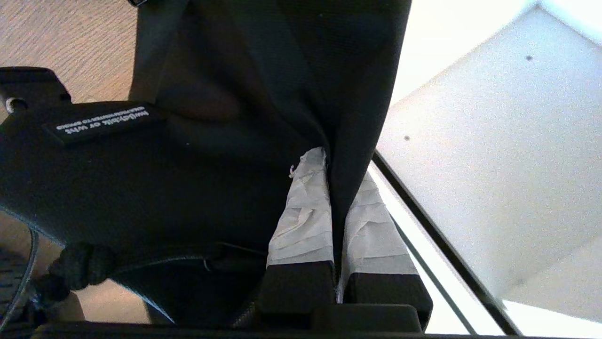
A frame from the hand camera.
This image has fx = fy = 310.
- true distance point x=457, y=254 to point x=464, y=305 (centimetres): 10
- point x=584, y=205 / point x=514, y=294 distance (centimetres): 22
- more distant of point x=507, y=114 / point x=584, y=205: point x=507, y=114
